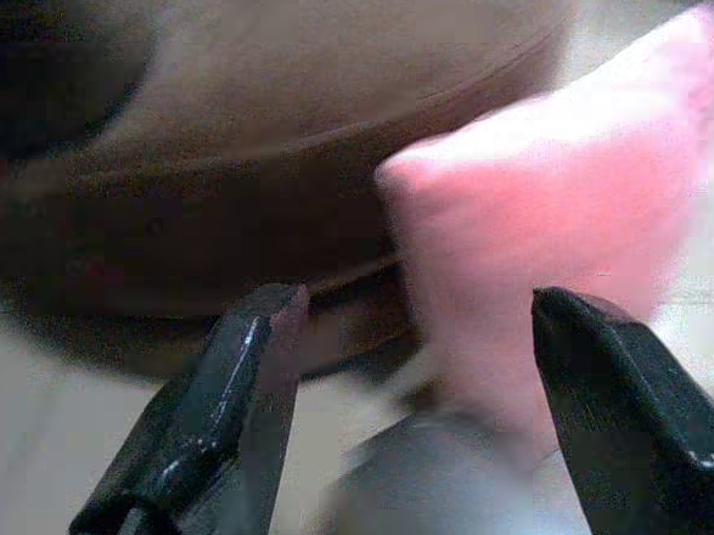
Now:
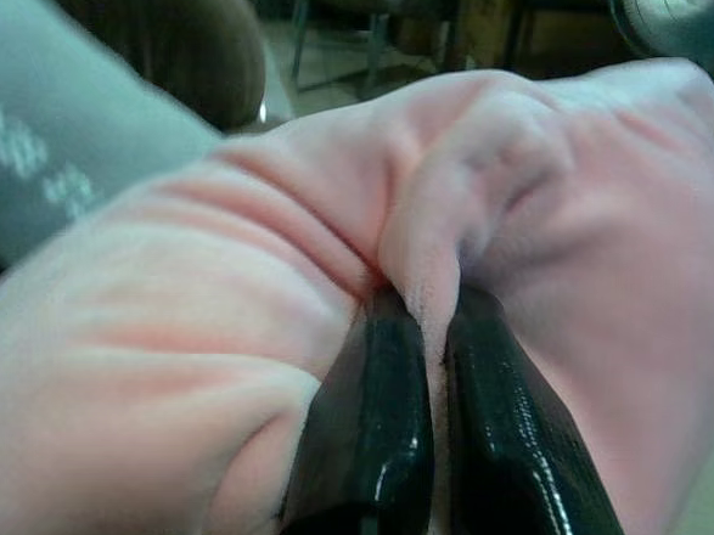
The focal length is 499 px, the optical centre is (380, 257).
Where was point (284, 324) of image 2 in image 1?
out of view
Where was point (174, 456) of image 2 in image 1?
out of view
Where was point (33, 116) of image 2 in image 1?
out of view
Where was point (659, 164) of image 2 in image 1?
out of view
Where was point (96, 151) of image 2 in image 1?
out of view
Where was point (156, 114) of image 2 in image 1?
out of view
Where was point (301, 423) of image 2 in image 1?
moved
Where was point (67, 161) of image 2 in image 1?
out of view
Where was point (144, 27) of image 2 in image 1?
out of view
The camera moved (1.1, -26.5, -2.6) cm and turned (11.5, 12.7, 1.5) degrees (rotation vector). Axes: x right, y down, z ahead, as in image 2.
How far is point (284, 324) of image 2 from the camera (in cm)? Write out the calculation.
Same point in image 1: out of view, so can't triangulate
Depth ≈ 8.6 cm
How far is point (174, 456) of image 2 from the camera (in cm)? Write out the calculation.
Same point in image 1: out of view, so can't triangulate
Depth ≈ 6.0 cm
